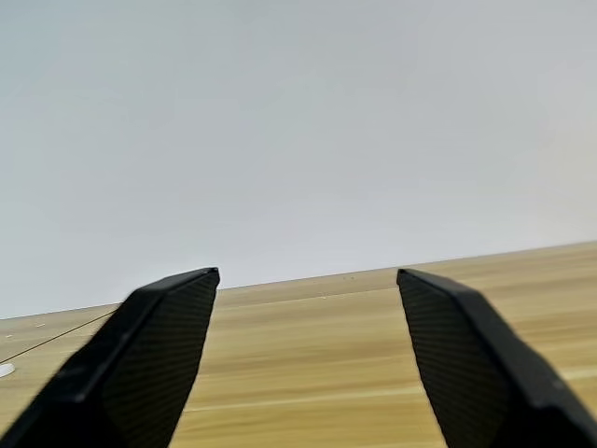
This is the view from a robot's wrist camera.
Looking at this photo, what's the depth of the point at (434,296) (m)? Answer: 0.075 metres
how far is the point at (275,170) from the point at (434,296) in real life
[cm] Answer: 51.2 centimetres
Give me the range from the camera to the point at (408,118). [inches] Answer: 20.2 inches
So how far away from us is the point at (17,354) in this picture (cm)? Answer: 47.4 centimetres
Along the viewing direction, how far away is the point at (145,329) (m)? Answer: 0.060 metres
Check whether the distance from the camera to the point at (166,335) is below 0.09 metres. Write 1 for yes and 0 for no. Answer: 1
